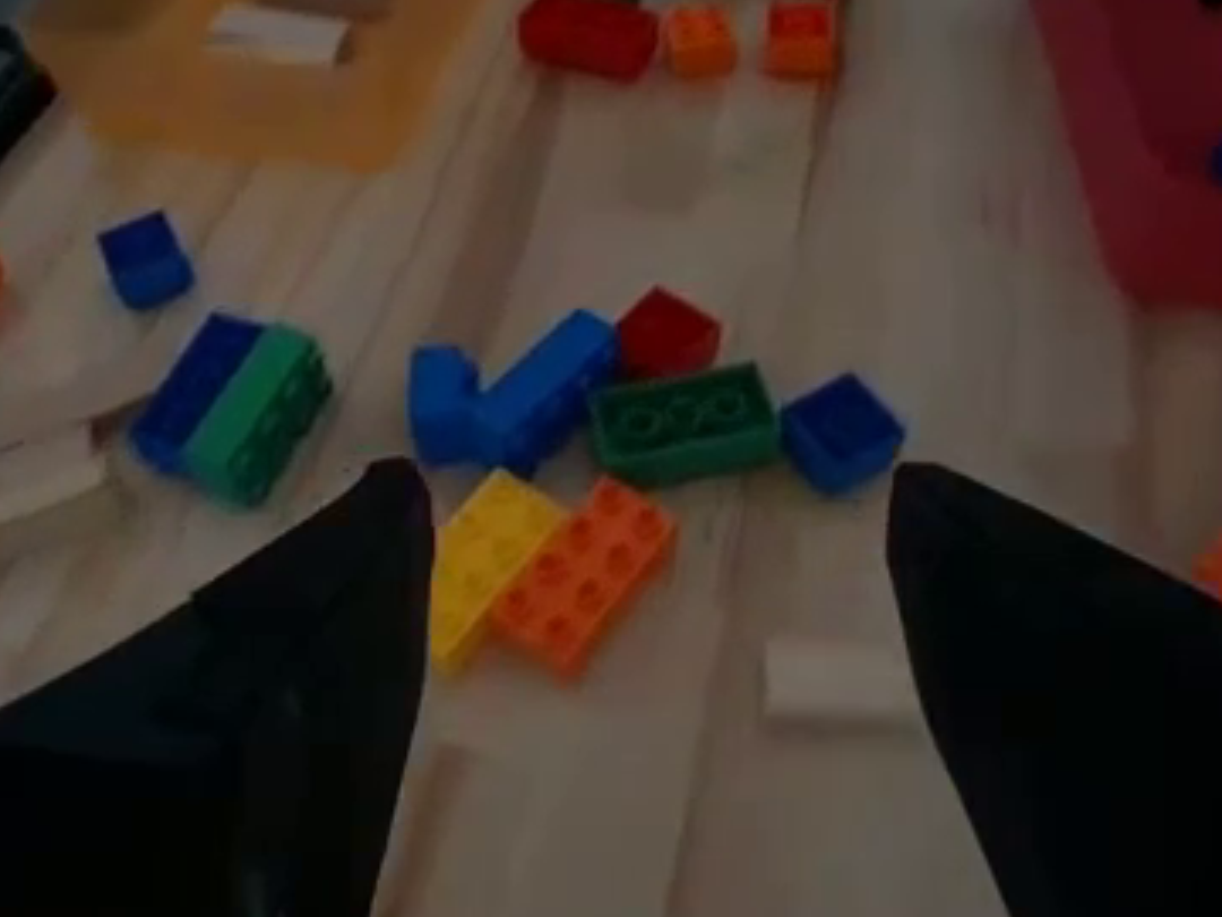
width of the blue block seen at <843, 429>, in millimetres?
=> 37
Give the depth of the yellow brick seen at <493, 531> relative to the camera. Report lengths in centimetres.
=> 37.2
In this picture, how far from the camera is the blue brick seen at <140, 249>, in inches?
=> 18.2
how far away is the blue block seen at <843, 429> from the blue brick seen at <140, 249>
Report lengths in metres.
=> 0.296
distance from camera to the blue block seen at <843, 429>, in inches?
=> 15.2
